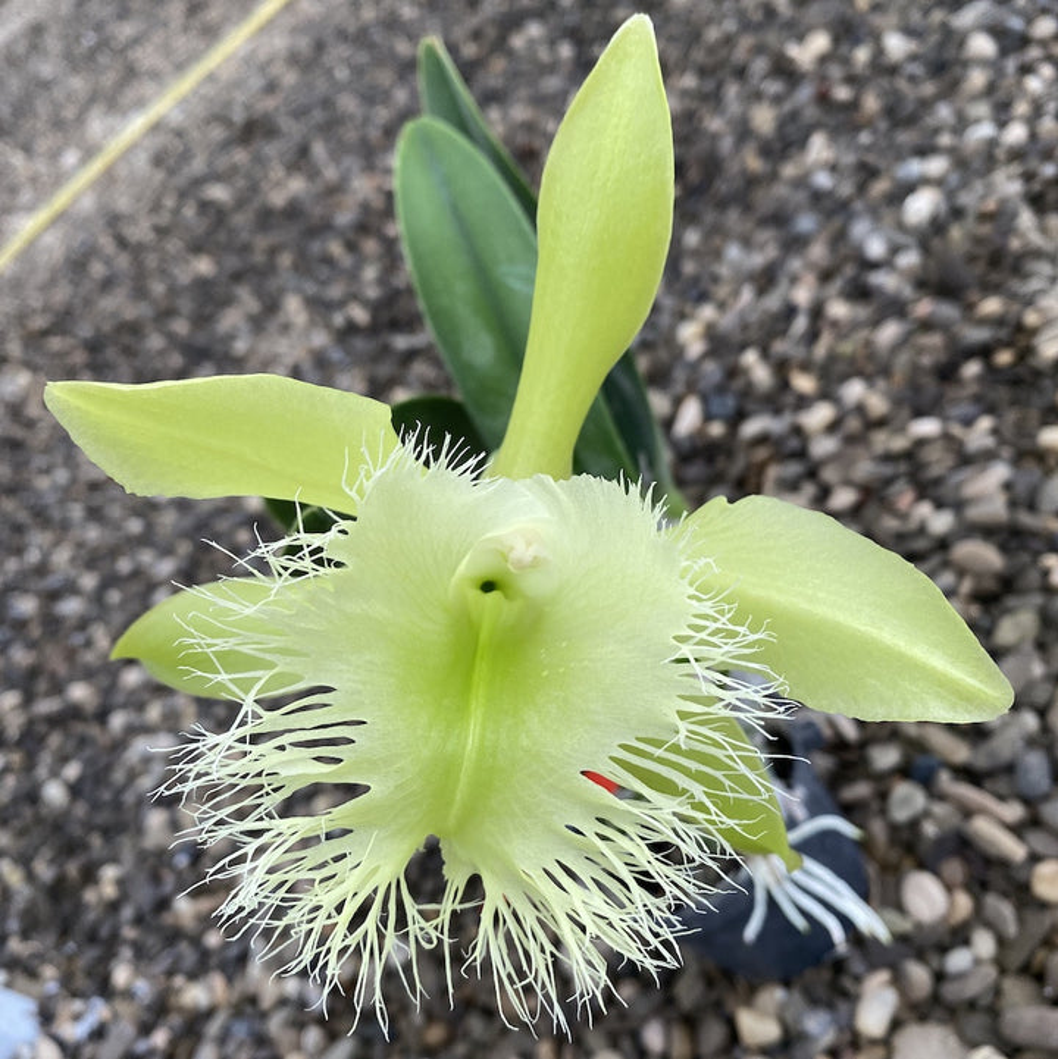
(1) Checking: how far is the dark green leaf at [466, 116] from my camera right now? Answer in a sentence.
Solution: The depth is 34.3 cm.
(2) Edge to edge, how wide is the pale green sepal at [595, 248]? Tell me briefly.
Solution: Just about 2.1 cm.
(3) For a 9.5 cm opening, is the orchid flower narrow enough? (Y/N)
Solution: N
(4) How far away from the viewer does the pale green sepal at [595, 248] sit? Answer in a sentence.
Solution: It's roughly 24.5 cm from the lens.
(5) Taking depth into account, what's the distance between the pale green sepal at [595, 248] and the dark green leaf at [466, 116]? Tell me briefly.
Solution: Around 11.3 cm.
